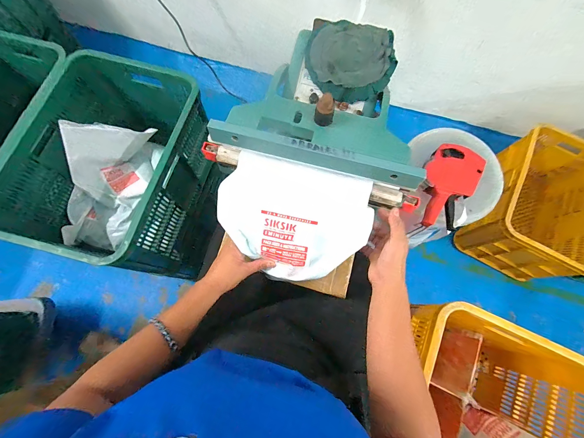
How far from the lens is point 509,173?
103.5 centimetres

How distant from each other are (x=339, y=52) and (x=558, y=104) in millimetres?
1064

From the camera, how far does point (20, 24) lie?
1.053 metres

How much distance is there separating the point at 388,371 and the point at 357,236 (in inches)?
7.53

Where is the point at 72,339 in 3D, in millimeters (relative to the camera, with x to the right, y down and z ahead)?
(-808, 445, 979)

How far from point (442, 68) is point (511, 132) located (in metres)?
0.418

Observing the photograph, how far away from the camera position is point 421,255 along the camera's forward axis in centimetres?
121.4

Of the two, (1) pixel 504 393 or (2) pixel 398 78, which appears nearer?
(1) pixel 504 393

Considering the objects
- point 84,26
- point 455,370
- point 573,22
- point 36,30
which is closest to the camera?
point 455,370

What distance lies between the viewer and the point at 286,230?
0.441 metres

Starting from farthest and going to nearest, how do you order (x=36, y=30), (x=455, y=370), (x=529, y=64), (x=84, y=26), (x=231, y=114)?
1. (x=84, y=26)
2. (x=36, y=30)
3. (x=529, y=64)
4. (x=455, y=370)
5. (x=231, y=114)

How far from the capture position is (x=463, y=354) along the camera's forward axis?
2.221 ft

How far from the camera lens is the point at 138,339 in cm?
37.4

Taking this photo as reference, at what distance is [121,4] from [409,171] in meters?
1.594

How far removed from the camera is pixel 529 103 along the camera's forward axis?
1.045 metres

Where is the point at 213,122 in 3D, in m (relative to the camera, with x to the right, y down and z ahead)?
(-0.128, -0.158, 0.434)

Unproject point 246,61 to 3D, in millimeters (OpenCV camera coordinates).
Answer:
(-226, -775, 1308)

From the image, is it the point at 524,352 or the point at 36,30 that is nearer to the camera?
the point at 524,352

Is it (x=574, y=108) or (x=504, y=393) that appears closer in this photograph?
(x=504, y=393)

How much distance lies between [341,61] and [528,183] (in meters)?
1.280

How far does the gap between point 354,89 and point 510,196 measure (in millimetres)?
845

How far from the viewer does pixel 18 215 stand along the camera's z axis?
665mm

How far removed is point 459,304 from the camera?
556mm
